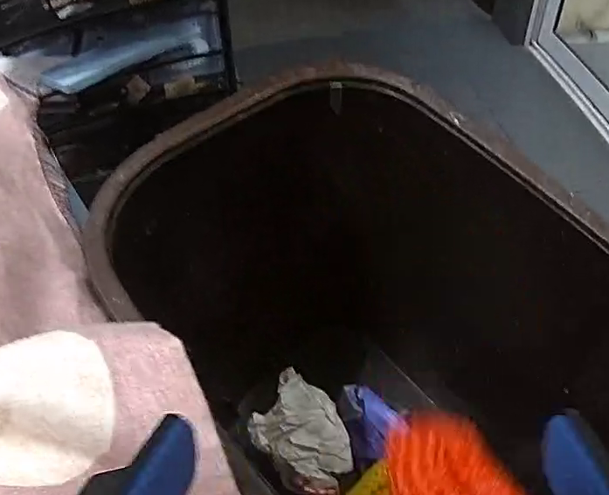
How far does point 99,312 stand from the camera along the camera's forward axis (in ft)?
0.739

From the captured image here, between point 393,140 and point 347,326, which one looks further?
point 347,326

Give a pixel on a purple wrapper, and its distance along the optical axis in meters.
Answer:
[371,411], 0.418 meters

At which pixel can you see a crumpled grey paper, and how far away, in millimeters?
(305, 424), 407 millimeters

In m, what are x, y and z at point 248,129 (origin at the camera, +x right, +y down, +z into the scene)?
(-0.034, -0.069, 0.311)

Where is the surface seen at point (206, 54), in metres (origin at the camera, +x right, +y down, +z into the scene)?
(-0.131, -0.249, 0.661)

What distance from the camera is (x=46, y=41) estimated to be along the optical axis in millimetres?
682

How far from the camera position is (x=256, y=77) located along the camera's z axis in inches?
56.00

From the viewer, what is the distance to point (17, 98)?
35.5 cm

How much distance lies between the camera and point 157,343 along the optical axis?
15.3 cm

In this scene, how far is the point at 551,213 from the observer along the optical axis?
0.252 m

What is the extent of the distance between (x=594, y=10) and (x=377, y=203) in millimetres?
1407

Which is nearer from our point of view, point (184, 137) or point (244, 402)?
point (184, 137)

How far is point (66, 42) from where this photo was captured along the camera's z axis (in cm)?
67.9

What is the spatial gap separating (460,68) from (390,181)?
1213mm

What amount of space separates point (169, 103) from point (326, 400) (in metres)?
0.420

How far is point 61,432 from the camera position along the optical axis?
0.132 m

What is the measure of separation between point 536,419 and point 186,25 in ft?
2.055

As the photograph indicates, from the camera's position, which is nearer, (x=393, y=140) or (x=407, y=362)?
(x=393, y=140)
